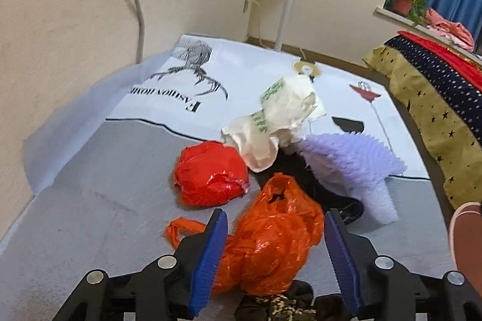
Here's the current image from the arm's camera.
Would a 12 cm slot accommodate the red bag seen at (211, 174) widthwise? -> Yes.
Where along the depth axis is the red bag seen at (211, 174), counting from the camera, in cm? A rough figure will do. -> 22 cm.
